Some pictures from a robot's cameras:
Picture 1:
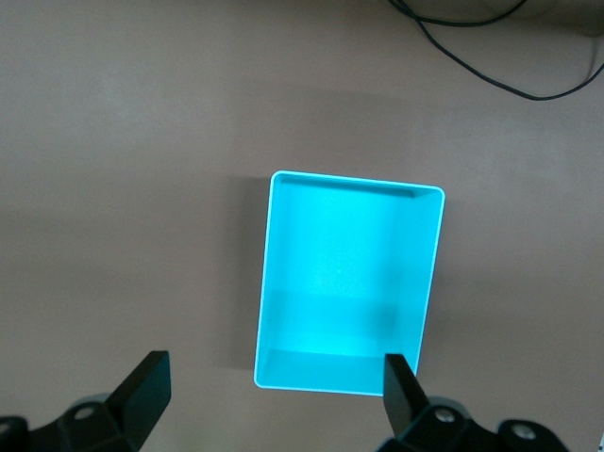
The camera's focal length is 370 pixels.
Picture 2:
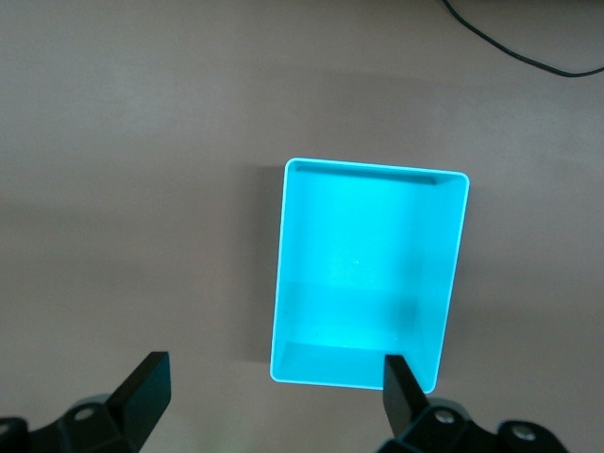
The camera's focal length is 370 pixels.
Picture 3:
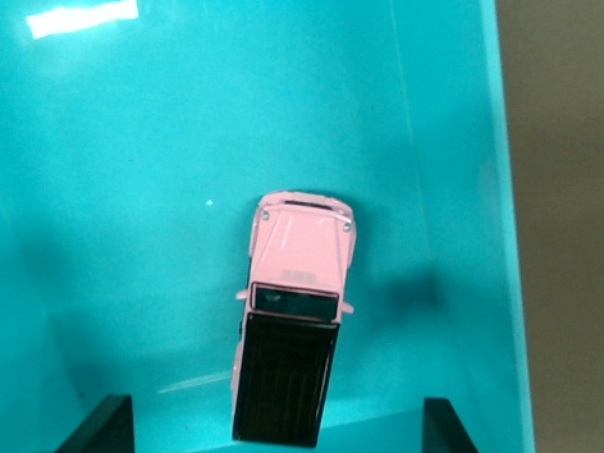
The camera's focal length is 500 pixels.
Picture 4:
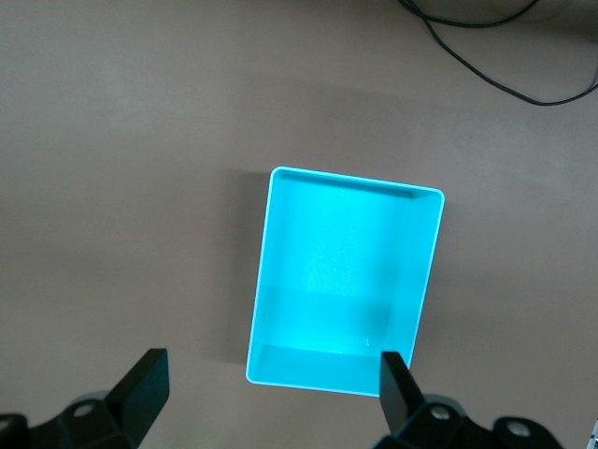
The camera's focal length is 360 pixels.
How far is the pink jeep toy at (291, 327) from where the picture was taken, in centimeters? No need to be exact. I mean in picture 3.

~23 centimetres

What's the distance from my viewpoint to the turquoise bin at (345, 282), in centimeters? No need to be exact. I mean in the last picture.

~62 centimetres

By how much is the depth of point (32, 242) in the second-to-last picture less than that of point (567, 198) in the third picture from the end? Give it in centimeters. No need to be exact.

31 centimetres

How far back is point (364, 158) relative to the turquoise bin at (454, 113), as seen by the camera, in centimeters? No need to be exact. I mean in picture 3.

~7 centimetres

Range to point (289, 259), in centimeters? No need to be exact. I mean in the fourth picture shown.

~61 centimetres

